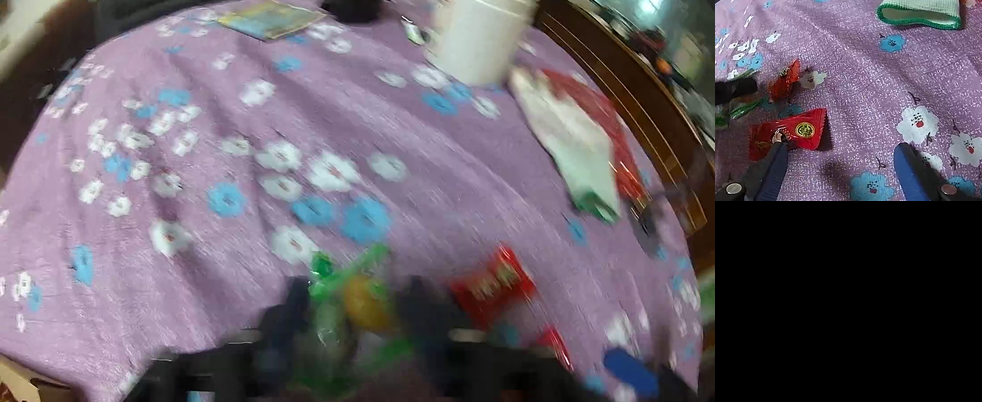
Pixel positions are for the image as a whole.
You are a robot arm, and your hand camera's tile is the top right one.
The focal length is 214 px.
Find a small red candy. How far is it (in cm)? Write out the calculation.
Pixel: (784, 81)
Edges: (771, 99), (800, 69)
Apparent span = sqrt((800 - 771)^2 + (99 - 69)^2) = 42 px
Actual span: about 3.9 cm
Depth = focal length * actual span / apparent span = 214 * 3.9 / 42 = 19.9 cm
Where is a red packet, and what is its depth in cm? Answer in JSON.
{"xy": [791, 132], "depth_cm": 15.3}
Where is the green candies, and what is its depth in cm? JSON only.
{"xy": [733, 113], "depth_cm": 20.7}
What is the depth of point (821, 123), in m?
0.15
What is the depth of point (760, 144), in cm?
15.5
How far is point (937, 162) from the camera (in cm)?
10.2
